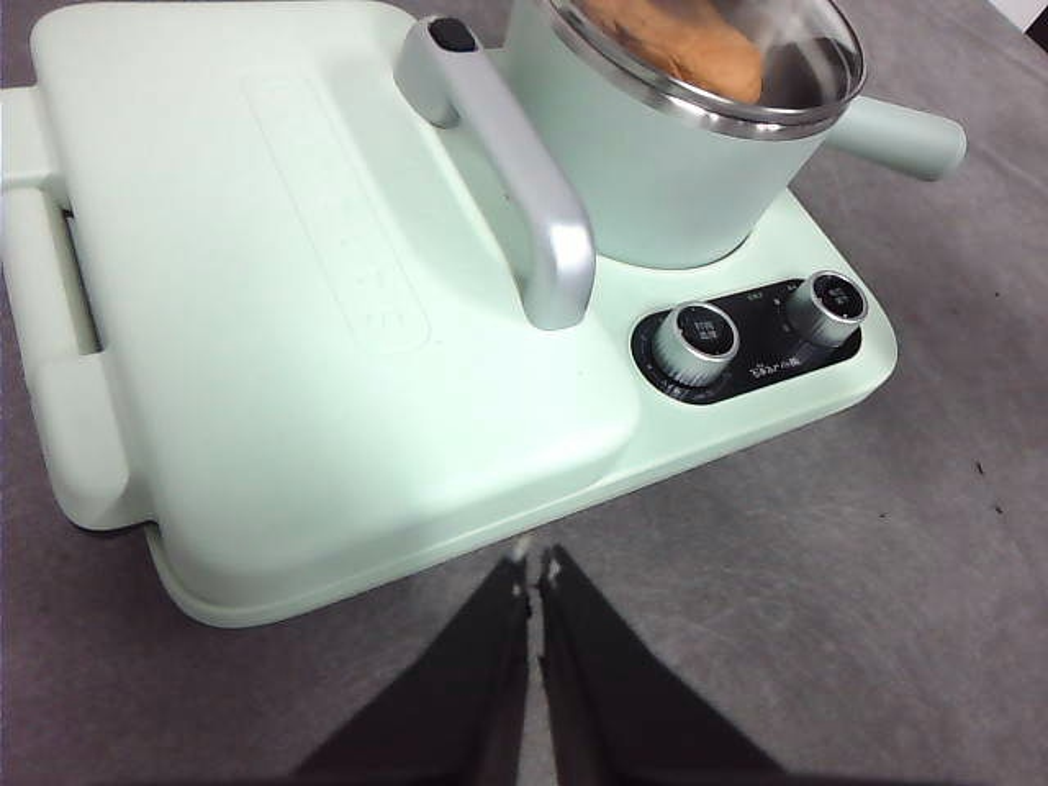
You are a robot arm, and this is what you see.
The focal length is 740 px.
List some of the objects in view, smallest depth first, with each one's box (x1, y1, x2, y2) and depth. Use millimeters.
1. mint green electric cooker: [2, 2, 896, 627], 254 mm
2. mint green cooking pot: [504, 0, 966, 269], 309 mm

